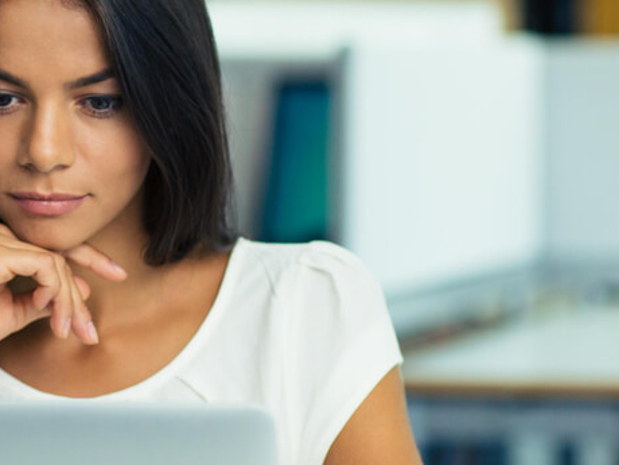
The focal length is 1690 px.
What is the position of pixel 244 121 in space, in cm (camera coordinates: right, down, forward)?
(-11, -18, 282)

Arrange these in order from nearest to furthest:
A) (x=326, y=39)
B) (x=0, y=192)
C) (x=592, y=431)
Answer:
(x=0, y=192)
(x=592, y=431)
(x=326, y=39)

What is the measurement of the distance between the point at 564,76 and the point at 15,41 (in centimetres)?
211

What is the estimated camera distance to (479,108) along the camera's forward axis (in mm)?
2697

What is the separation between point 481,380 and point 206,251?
113 cm

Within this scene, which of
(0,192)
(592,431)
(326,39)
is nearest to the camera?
(0,192)

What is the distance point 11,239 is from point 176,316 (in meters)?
0.14

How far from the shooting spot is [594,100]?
3.02 meters

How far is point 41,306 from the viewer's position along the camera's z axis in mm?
1060

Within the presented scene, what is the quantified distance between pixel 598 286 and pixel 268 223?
2.48ft

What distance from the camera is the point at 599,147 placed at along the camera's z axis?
302 centimetres

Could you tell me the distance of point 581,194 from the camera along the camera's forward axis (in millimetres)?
3028

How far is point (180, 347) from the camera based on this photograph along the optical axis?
1.13 meters

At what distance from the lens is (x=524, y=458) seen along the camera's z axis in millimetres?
3211

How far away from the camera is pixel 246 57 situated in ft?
9.14

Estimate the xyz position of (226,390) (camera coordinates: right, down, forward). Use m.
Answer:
(-0.05, 0.10, 1.11)

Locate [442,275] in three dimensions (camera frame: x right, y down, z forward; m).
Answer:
(0.20, 0.07, 2.59)

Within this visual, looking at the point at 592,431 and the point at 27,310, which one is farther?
the point at 592,431

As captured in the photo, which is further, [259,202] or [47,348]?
[259,202]

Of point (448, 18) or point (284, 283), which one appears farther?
point (448, 18)

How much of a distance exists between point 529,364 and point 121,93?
1427 mm

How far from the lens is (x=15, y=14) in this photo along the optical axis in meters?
1.02

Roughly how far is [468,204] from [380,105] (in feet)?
1.24
